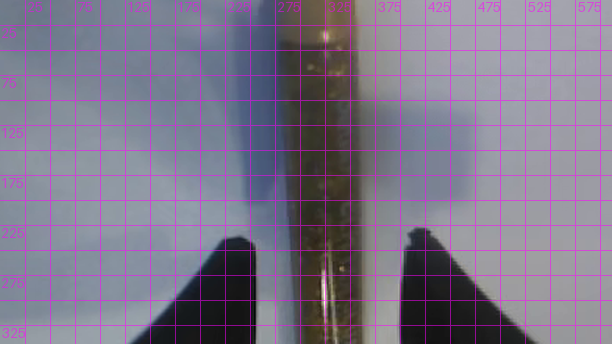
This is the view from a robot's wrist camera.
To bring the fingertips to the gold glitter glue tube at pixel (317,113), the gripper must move 0 centimetres to the left, 3 centimetres up and 1 centimetre forward.
